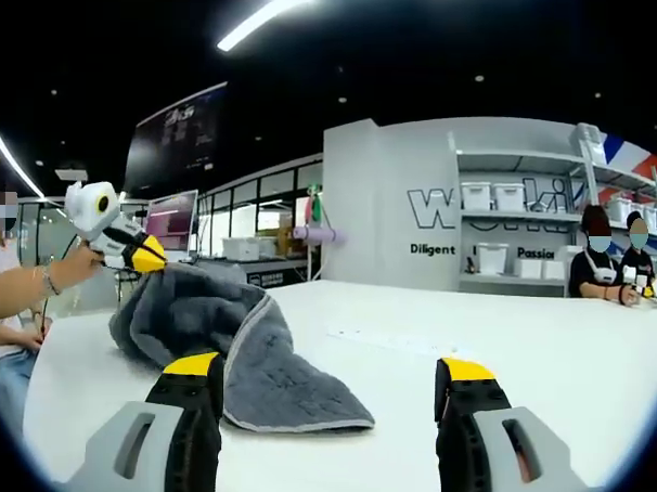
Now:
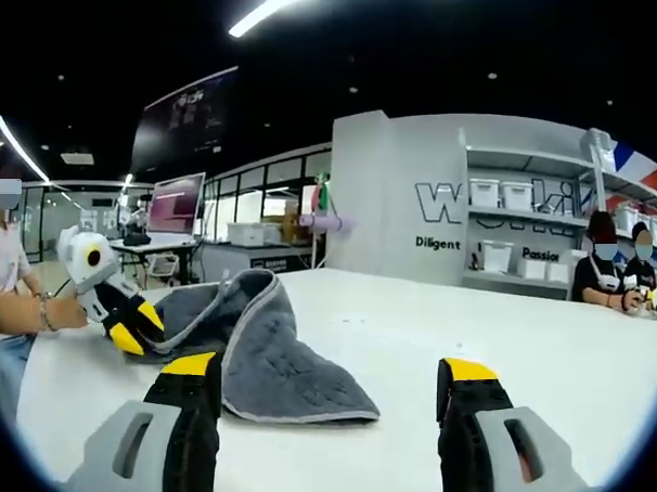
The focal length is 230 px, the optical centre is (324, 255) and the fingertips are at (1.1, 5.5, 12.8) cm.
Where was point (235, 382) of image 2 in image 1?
[235, 393]
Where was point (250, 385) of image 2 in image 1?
[249, 396]
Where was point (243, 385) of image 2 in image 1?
[242, 396]
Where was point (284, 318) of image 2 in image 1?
[280, 332]
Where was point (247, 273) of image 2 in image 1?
[244, 286]
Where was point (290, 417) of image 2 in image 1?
[287, 427]
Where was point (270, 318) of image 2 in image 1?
[267, 332]
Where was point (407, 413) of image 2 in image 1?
[401, 420]
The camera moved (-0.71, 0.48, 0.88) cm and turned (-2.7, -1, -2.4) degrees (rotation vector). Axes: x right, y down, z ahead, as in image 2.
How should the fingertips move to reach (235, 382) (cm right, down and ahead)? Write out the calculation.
Match in image 1: (235, 393)
Lens distortion: too large to triangulate
Estimated depth ≈ 20.3 cm
Right of the camera ≈ -9.4 cm
Down from the camera ≈ 13.4 cm
Offset = (right, down, depth) - fingertips = (-9.4, 13.4, 20.3) - (1.1, 5.5, 12.8) = (-10.5, 7.9, 7.5) cm
Is that point where the fingertips would close? no
